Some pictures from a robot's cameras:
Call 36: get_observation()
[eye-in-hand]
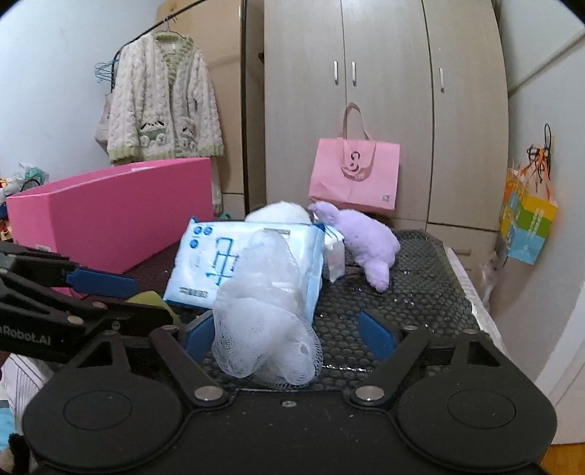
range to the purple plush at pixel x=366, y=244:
250 millimetres
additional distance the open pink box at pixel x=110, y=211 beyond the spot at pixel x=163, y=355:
169 millimetres
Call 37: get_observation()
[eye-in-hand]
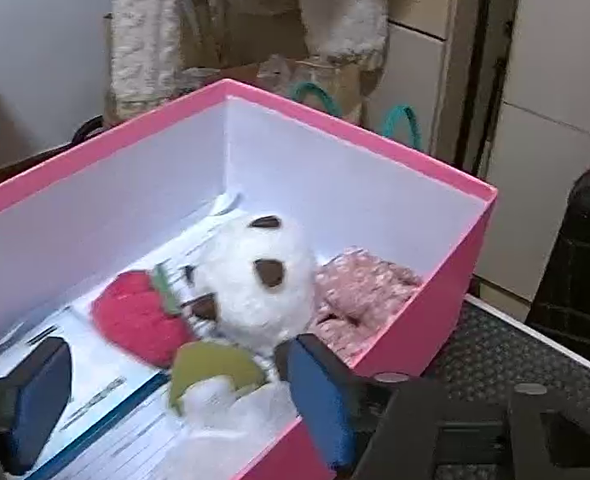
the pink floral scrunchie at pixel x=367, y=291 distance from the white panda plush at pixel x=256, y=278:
66 millimetres
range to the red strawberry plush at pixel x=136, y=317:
345 millimetres
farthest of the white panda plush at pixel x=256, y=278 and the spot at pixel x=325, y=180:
the spot at pixel x=325, y=180
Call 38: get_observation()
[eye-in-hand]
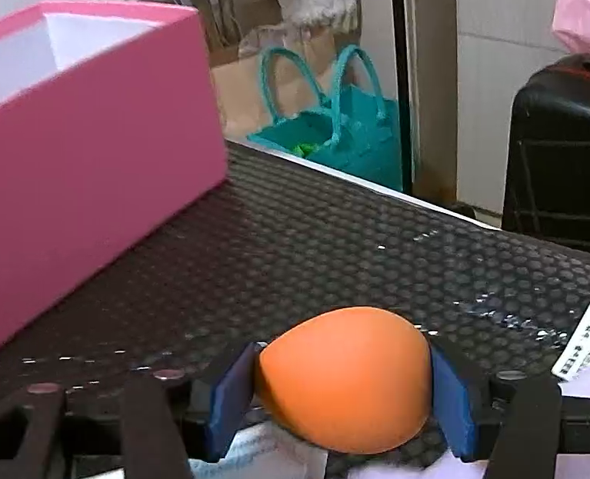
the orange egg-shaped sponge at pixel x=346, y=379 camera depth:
123 millimetres
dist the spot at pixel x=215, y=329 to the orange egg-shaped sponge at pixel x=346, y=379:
145 millimetres
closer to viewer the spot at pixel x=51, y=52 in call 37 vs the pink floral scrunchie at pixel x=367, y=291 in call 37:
the pink floral scrunchie at pixel x=367, y=291 in call 37
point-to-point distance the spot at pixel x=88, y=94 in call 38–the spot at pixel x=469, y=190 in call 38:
997 millimetres
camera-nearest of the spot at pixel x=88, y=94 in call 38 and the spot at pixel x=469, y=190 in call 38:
the spot at pixel x=88, y=94 in call 38
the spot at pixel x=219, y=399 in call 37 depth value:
293 millimetres
